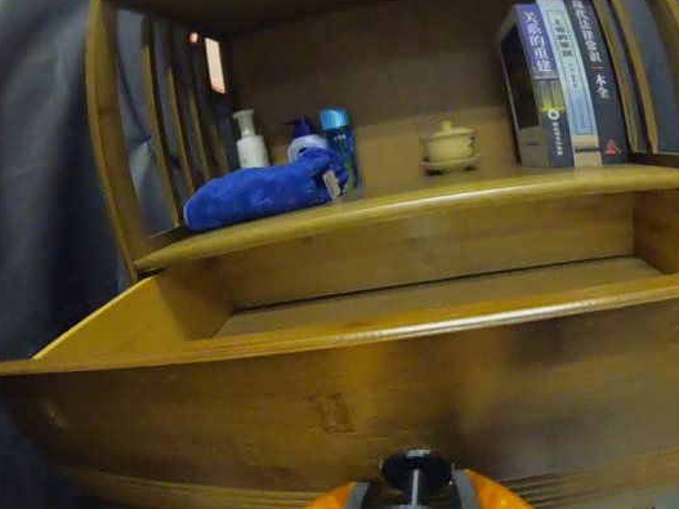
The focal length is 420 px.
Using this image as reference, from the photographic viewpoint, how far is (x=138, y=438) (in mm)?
174

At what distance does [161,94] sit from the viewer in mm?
487

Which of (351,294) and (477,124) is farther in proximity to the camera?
(477,124)

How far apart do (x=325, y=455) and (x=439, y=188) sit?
0.308 meters

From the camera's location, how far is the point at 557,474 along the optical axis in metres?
0.136

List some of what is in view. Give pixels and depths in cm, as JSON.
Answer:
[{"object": "pulled-out drawer", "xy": [463, 378], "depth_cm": 13.3}]

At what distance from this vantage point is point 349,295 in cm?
49.5

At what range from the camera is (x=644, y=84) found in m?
0.336

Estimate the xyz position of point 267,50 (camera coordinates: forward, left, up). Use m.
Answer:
(0.655, 0.140, 0.412)

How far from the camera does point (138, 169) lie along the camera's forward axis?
3.767 ft

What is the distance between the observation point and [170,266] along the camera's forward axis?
392mm

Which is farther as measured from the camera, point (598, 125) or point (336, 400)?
point (598, 125)

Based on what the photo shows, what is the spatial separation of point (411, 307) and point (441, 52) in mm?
493

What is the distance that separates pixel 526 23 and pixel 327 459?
0.519 metres

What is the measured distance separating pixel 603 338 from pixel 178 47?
630mm

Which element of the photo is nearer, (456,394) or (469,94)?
(456,394)

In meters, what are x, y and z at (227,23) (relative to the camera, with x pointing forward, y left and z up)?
(0.590, 0.204, 0.449)

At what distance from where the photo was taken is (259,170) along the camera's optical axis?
520mm
